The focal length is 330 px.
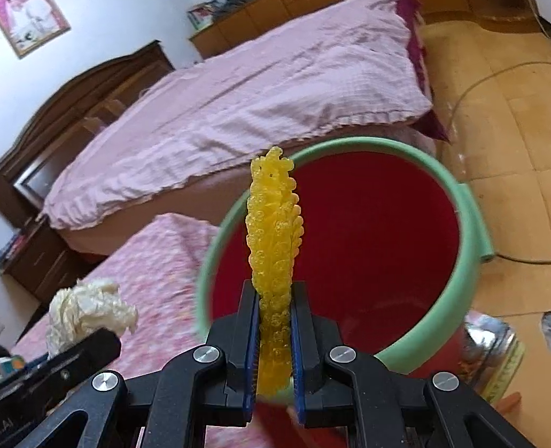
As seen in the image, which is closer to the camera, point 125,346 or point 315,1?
point 125,346

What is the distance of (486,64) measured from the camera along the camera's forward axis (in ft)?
4.46

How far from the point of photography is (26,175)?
171.1cm

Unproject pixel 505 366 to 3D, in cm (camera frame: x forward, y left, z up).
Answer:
(30.8, -28.3, -18.2)

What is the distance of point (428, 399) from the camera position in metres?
0.06

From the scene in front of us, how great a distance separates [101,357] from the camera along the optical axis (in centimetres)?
14.2

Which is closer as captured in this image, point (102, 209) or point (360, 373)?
point (360, 373)

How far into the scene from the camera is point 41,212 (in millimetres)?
1660

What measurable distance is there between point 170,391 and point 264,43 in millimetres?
2015

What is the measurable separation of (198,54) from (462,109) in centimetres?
294.8

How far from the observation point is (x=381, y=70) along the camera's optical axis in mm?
611

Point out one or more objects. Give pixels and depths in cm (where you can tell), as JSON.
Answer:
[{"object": "red bin", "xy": [467, 213], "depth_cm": 20.0}, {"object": "paper ball", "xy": [87, 312], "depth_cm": 14.9}, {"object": "yellow foam net", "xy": [274, 234]}]

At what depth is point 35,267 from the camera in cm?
152.3

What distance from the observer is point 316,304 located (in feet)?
1.40

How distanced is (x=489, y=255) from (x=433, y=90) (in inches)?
61.51

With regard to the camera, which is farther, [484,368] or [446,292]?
[484,368]

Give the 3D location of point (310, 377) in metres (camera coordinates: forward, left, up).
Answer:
(0.074, -0.008, -0.038)

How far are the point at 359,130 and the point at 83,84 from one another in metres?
2.41
